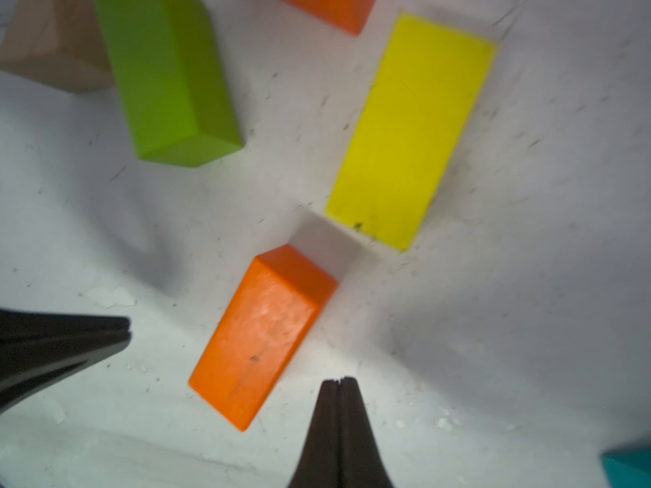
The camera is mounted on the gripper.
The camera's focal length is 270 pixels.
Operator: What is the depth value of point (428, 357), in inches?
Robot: 4.6 in
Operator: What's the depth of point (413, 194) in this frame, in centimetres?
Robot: 8.5 cm
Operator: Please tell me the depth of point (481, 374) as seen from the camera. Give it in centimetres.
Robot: 11.1 cm
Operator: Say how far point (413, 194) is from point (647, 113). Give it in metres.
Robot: 0.084 m
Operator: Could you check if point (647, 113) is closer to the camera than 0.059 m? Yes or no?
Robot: no
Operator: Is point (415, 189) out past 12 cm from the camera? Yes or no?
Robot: no
